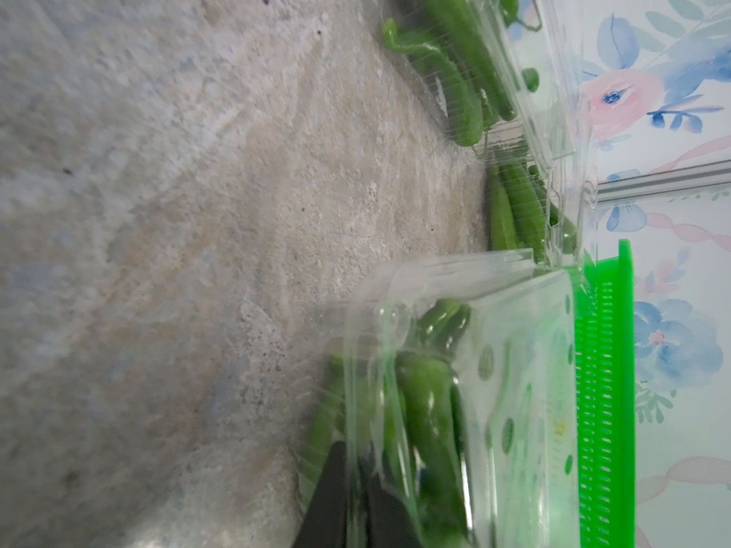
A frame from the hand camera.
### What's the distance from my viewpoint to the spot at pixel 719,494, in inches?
18.9 inches

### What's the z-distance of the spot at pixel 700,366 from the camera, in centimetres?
52.8 centimetres

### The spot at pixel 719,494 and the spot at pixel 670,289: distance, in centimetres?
30.6 centimetres

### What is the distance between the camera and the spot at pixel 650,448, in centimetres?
53.8 centimetres

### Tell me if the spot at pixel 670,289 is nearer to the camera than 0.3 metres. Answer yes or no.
no

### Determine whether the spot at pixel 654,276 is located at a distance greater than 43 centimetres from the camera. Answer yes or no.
yes

